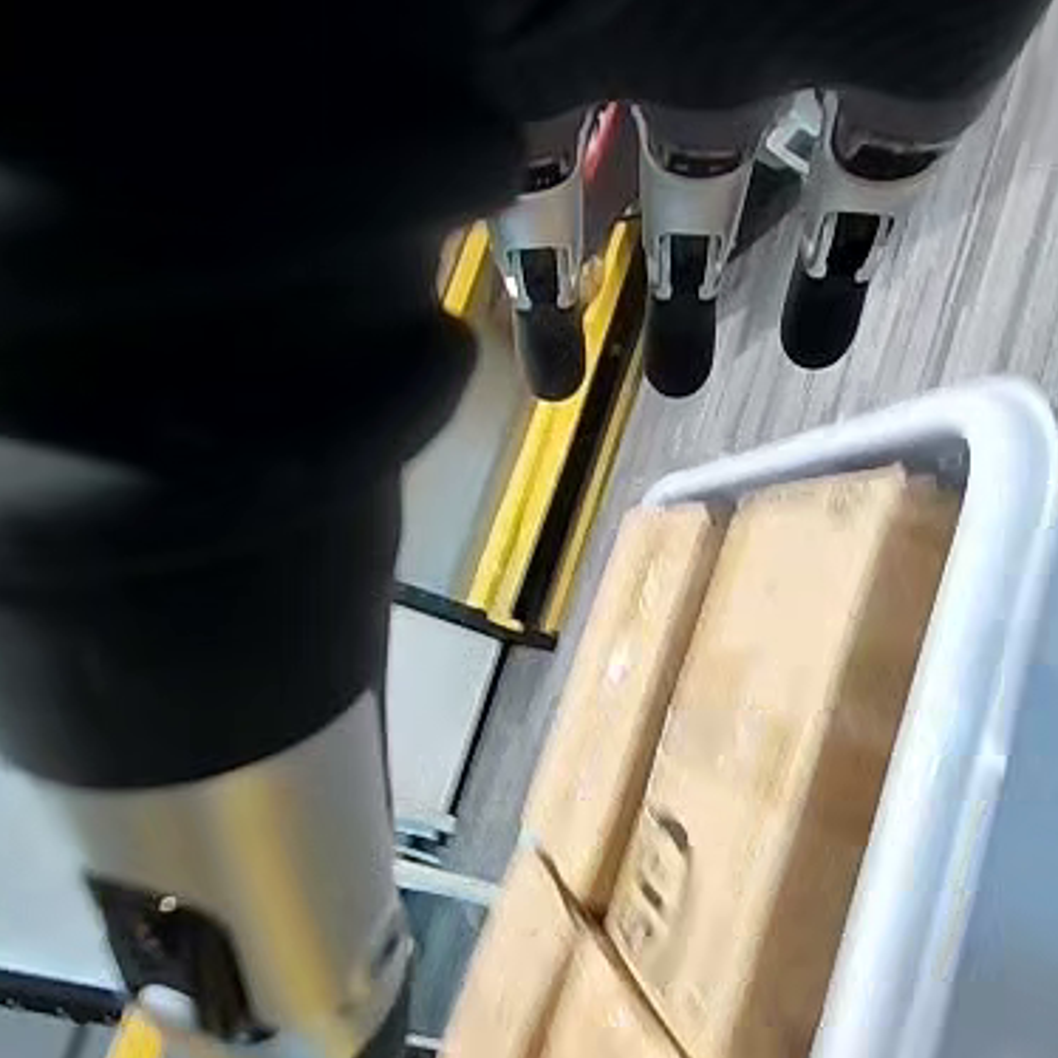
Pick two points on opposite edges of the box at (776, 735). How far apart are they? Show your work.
Physical size ≈ 24.9 cm
Opposite edges: (689, 1054), (848, 476)
Size in the image = √((848 − 689)² + (1054 − 476)²) = 599 px
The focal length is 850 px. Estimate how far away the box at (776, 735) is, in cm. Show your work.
Distance = focal length × physical size / size in the image = 850 × 24.9 / 599 = 35.3 cm
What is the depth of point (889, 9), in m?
0.065
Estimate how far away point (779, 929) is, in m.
0.338
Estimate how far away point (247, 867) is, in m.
0.087
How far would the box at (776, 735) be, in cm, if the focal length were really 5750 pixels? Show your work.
Distance = focal length × physical size / size in the image = 5750 × 24.9 / 599 = 239.0 cm
